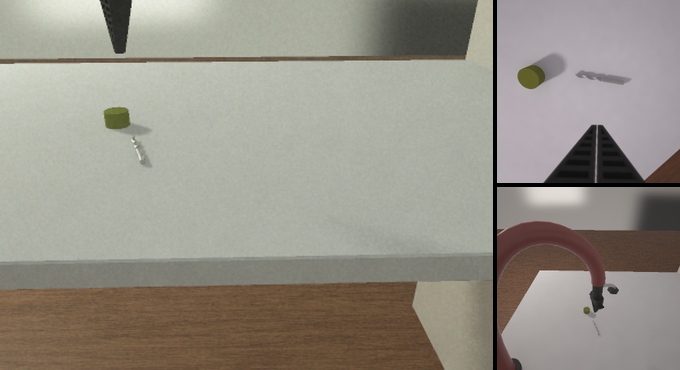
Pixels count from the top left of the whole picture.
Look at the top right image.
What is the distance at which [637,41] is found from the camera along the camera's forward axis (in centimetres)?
19.4

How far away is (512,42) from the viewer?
0.22 meters

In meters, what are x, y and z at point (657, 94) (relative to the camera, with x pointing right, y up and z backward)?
(0.125, -0.005, -0.223)

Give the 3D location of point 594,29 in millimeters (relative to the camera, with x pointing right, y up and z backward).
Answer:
(10, 93, -196)

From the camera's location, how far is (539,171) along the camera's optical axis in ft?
1.13

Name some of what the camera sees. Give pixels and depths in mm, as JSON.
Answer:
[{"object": "cylinder", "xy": [531, 77], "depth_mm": 214}]

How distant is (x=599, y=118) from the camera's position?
0.26m

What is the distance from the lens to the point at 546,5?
19.2 cm

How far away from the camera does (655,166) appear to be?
0.29 meters

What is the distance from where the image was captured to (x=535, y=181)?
36.3 centimetres

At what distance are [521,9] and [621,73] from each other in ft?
0.59

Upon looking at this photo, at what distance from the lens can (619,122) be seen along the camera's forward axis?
0.26 m
